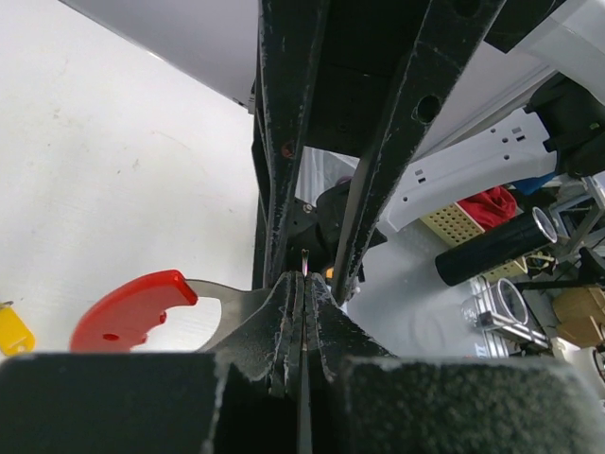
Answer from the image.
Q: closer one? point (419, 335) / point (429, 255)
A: point (419, 335)
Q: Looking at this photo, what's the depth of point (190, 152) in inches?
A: 21.4
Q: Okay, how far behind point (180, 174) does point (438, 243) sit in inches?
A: 13.6
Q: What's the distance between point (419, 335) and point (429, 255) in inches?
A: 7.8
